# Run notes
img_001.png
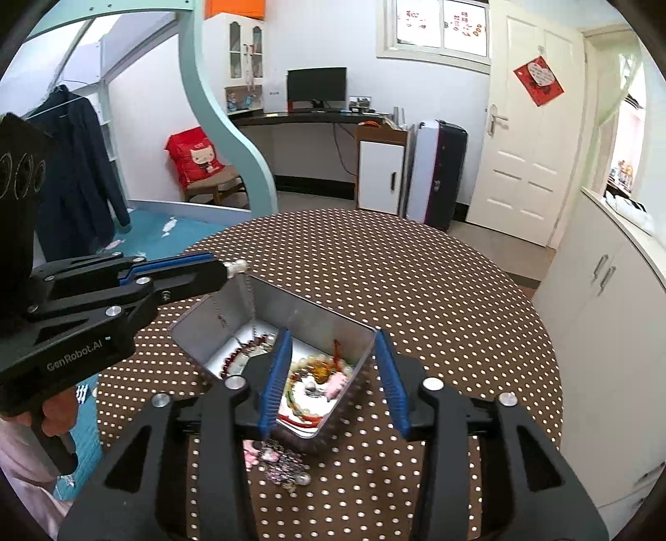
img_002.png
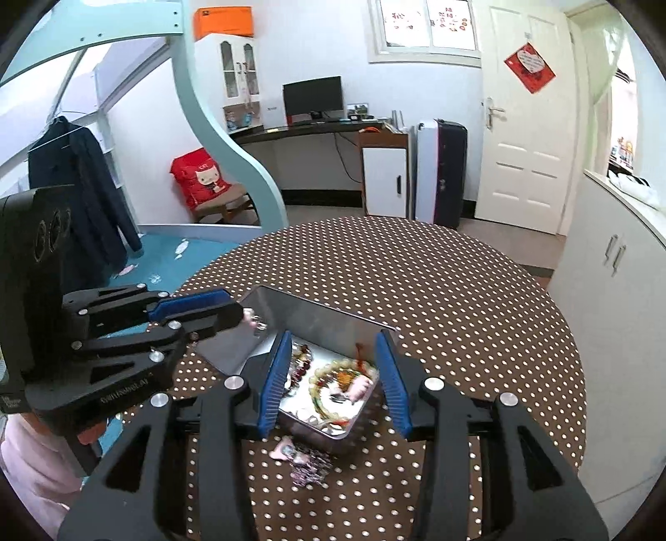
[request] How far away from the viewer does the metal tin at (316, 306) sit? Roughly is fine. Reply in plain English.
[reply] Maybe 22 centimetres.
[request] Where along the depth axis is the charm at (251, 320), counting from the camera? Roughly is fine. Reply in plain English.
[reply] Maybe 16 centimetres.
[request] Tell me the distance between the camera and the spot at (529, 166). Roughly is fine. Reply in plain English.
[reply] 143 centimetres.
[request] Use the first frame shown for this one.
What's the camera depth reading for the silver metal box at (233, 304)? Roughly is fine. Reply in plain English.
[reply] Estimated at 24 centimetres.
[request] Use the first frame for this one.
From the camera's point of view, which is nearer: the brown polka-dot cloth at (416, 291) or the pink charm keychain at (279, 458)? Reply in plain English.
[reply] It's the pink charm keychain.
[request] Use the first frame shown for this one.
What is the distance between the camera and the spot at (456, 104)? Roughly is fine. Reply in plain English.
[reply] Around 148 centimetres.
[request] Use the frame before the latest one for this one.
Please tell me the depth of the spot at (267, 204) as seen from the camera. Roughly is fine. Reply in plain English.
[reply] 83 centimetres or so.
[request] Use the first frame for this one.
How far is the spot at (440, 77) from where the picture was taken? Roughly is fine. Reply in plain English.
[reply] 140 centimetres from the camera.
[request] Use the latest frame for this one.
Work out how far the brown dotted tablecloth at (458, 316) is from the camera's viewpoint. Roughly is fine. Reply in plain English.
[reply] Depth: 27 centimetres.
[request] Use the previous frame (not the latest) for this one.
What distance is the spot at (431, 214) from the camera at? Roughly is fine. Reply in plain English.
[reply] Approximately 167 centimetres.
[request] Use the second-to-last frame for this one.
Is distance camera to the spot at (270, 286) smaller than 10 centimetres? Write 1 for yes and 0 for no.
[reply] 0
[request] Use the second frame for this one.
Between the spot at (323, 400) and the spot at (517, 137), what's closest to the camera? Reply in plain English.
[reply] The spot at (323, 400) is nearer the lens.
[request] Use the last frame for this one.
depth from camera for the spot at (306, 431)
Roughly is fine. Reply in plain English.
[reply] That's 14 centimetres.
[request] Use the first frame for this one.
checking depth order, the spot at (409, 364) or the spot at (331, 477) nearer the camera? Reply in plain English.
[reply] That's the spot at (409, 364).
